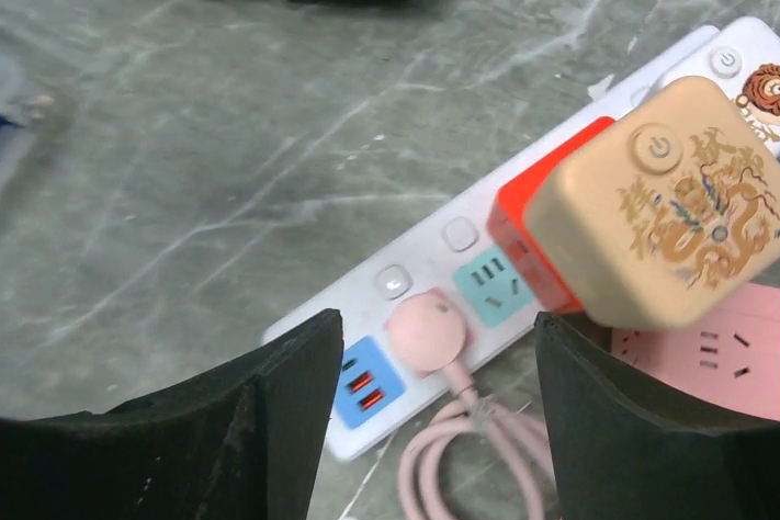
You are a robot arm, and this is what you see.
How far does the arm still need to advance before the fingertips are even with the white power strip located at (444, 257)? Still 76mm.
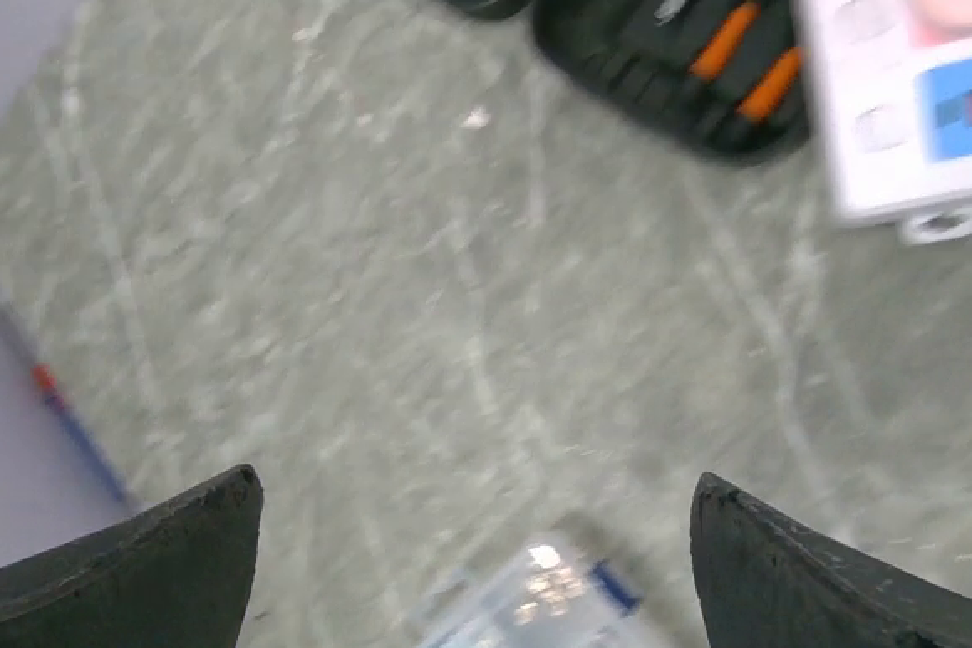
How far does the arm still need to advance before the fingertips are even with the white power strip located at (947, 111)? Still 165mm.
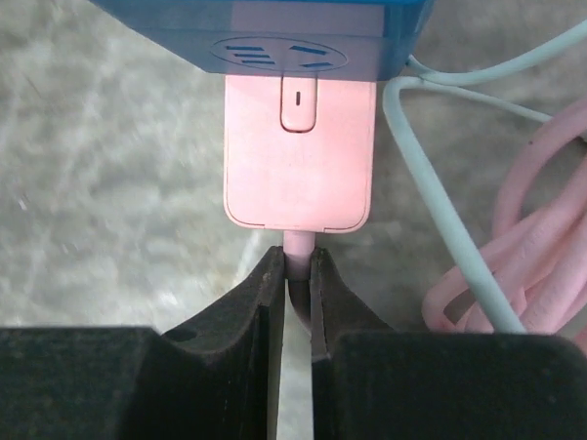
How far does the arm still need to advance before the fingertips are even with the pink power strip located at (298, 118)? Still 14mm.
